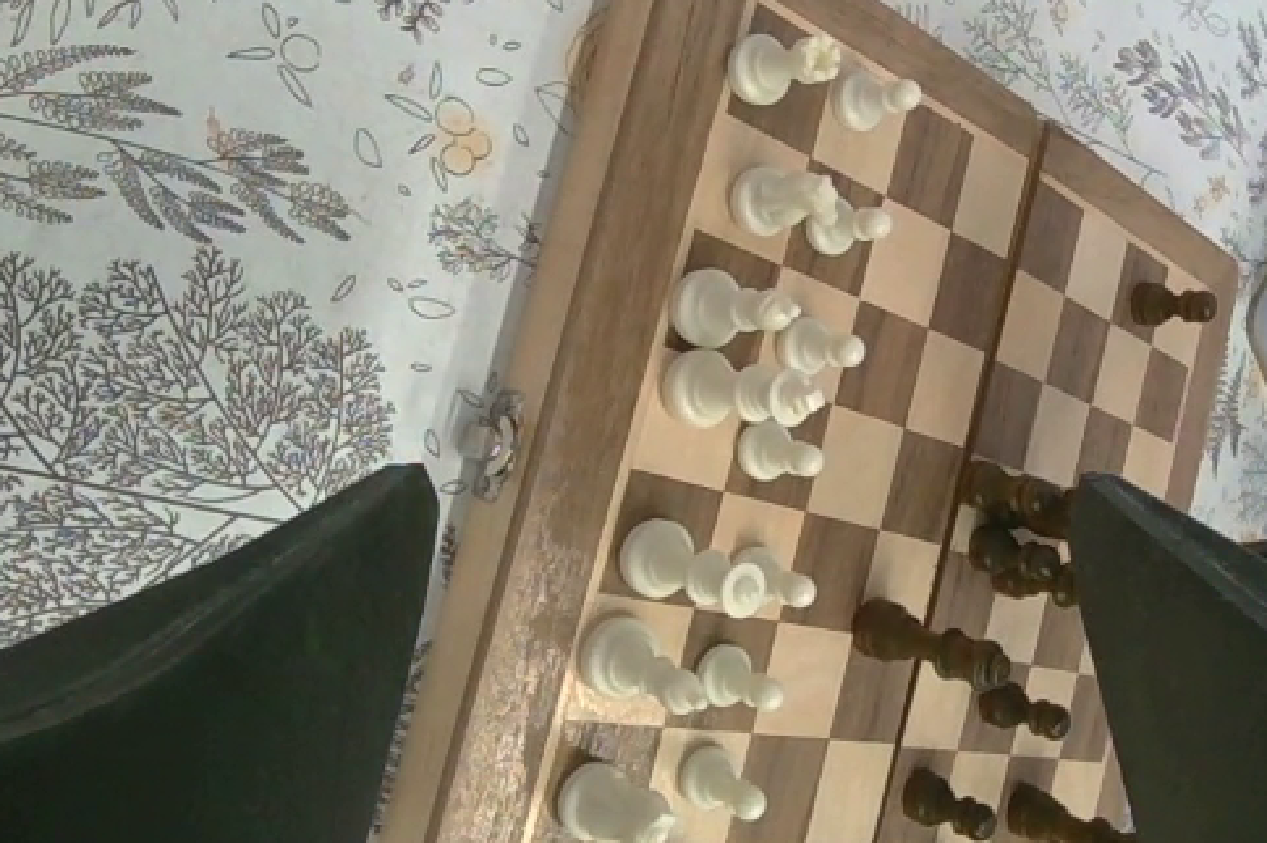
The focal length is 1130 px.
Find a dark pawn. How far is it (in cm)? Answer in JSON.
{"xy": [933, 805], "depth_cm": 34.4}
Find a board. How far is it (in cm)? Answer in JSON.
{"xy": [616, 469], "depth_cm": 27.0}
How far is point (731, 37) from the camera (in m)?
0.283
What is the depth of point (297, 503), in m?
0.246
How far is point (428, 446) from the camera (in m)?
0.265
